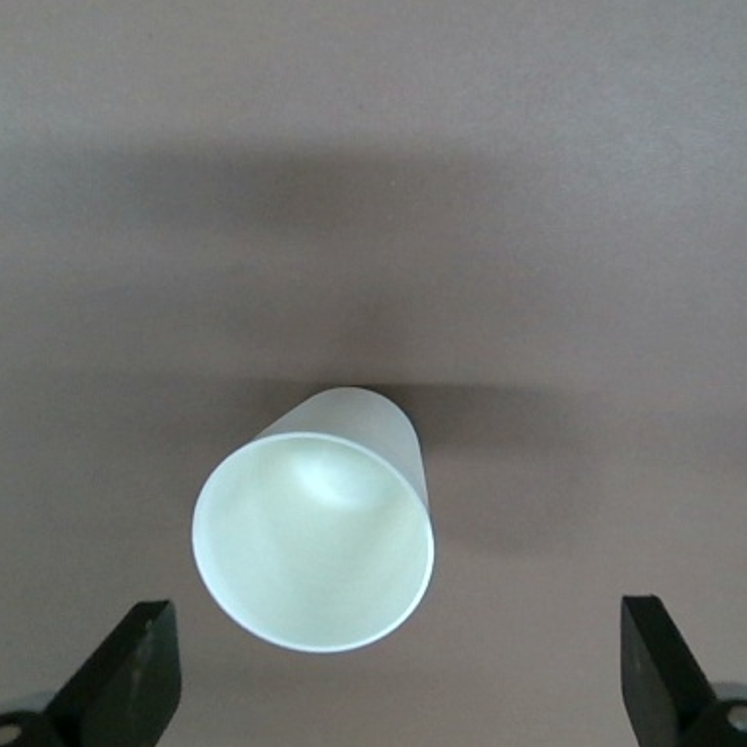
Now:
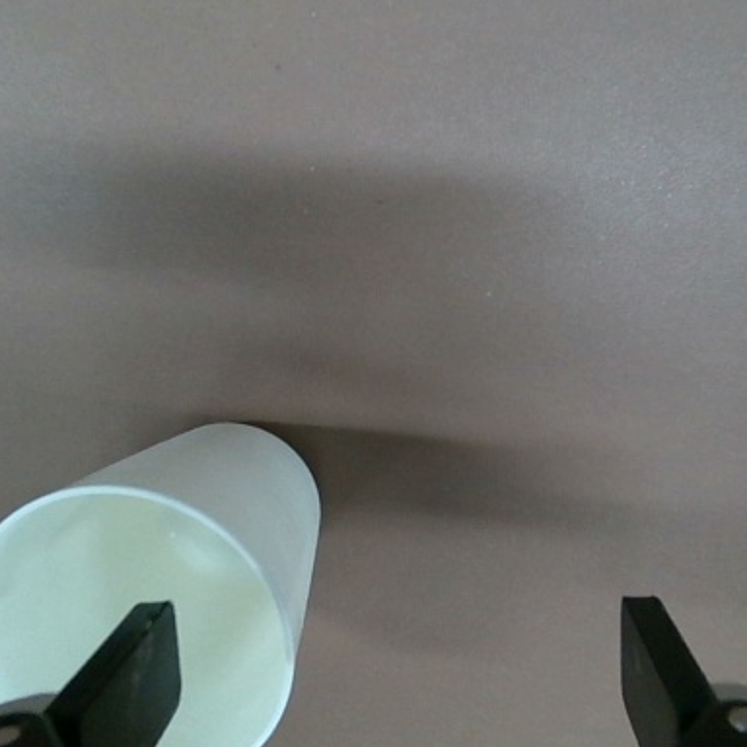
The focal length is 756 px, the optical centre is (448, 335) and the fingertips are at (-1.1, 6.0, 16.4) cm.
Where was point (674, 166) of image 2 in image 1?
[676, 156]
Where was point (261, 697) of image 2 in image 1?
[404, 582]
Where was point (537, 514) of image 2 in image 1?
[591, 439]
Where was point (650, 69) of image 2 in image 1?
[653, 82]
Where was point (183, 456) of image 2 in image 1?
[326, 412]
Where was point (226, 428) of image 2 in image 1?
[345, 391]
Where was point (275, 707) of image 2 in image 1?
[420, 583]
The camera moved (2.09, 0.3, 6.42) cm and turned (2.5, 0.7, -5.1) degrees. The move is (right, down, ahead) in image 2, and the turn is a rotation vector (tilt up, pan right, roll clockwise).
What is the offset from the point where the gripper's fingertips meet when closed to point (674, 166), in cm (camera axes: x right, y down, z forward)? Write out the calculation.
Same point in image 1: (676, 156)
Lens distortion: small
With the camera's turn undone = (676, 156) rotated by (-2.5, -0.7, 5.1) degrees = (677, 211)
Shift in y = 211 - 166 = 45 px
Pixels from centre = 211 - 335 = -124 px
Depth = (focal length · move down - pixels from centre · move ahead) / shift = (756 · 0.3 - (-124) · 6.42) / 45 = (226.8 - (-796.08)) / 45 = 1022.88 / 45 = 22.7 cm
Right of the camera = (x - centre x) · depth / focal length = (674 - 448) · 22.7 / 756 = 6.8 cm
Down from the camera = (y - centre y) · depth / focal length = (166 - 335) · 22.7 / 756 = -5.1 cm
From the fingertips = (right, down, depth) - fingertips = (6.8, -5.1, 22.7) - (-1.1, 6.0, 16.4) = (7.9, -11.1, 6.3) cm
Would the fingertips close on that exact spot? no
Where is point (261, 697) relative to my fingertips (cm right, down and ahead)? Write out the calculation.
Same point in image 1: (404, 582)
Lens distortion: small
With the camera's turn undone = (404, 582) rotated by (-2.5, -0.7, 5.1) degrees = (370, 614)
Shift in x = 370 - 261 = 109 px
Pixels from centre = 370 - 448 = -78 px
Depth = (focal length · move right - pixels from centre · move ahead) / shift = (756 · 2.09 - (-78) · 6.42) / 109 = (1580.04 - (-500.76)) / 109 = 2080.8 / 109 = 19.1 cm
Right of the camera = (x - centre x) · depth / focal length = (261 - 448) · 19.1 / 756 = -4.7 cm
Down from the camera = (y - centre y) · depth / focal length = (697 - 335) · 19.1 / 756 = 9.1 cm
From the fingertips = (right, down, depth) - fingertips = (-4.7, 9.1, 19.1) - (-1.1, 6.0, 16.4) = (-3.6, 3.1, 2.7) cm
Would the fingertips close on that exact spot? no
